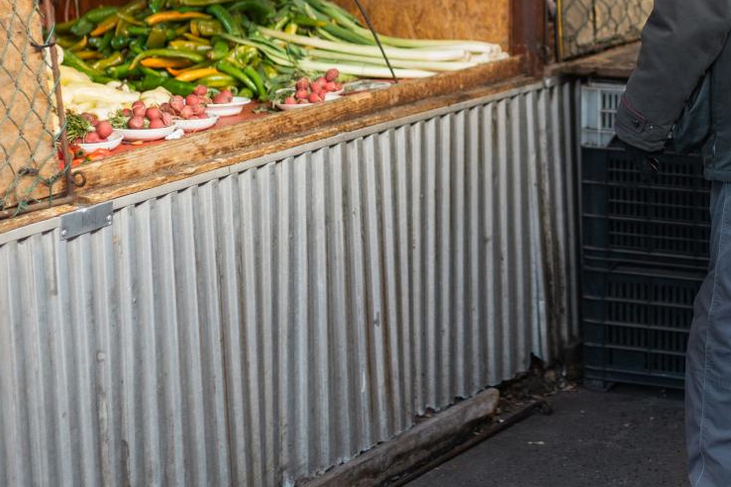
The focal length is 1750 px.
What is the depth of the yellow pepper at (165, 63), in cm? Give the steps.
Edges: (139, 61), (191, 64)
True size: about 16.0 cm
Apparent size = sqrt((191 - 139)^2 + (64 - 61)^2) = 52 px
Depth = focal length * true size / apparent size = 1750 * 16.0 / 52 = 538.5 cm
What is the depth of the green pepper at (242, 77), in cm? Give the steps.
Edges: (219, 59), (266, 99)
True size: about 18.7 cm
Apparent size = sqrt((266 - 219)^2 + (99 - 59)^2) = 62 px
Depth = focal length * true size / apparent size = 1750 * 18.7 / 62 = 527.8 cm
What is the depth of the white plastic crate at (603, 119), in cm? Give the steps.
Edges: (601, 82), (601, 148)
True size: about 21.5 cm
Apparent size = 148 - 82 = 66 px
Depth = focal length * true size / apparent size = 1750 * 21.5 / 66 = 570.1 cm
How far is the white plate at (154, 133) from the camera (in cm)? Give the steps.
Edges: (121, 135), (183, 131)
True size: about 16.7 cm
Apparent size = sqrt((183 - 121)^2 + (135 - 131)^2) = 62 px
Depth = focal length * true size / apparent size = 1750 * 16.7 / 62 = 471.4 cm
